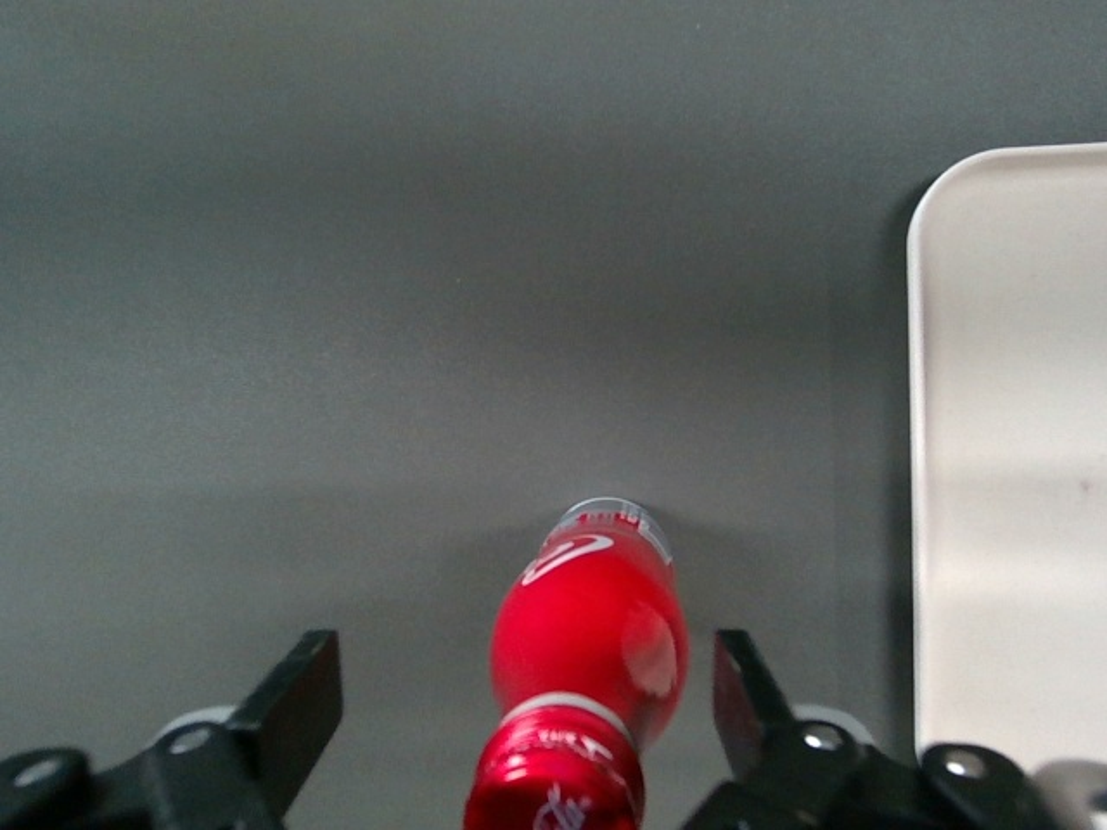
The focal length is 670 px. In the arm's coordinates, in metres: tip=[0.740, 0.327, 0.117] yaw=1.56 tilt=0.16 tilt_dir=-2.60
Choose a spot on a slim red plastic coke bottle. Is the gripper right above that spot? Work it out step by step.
Slim red plastic coke bottle: at (592, 644)
Going straight down, the gripper lands at: (519, 644)
Gap right in the image ≈ 0.018 m
Gap up in the image ≈ 0.003 m
Image right, in the arm's axes = (cos(yaw), sin(yaw)) = (cos(1.56), sin(1.56)) = (0.011, 1.000)
Image up, in the arm's axes = (-sin(yaw), cos(yaw)) = (-1.000, 0.011)
Move = gap right × image right + gap up × image up = 0.018 × (0.011, 1.000) + 0.003 × (-1.000, 0.011) = (-0.003, 0.018) m
Target = tip + move = (0.740, 0.327) + (-0.003, 0.018) = (0.737, 0.345) m
Length of the move = √((-0.003)² + 0.018²) = 0.018 m
Lined up (within 0.02 m)? 0.018 < 0.02, so yes
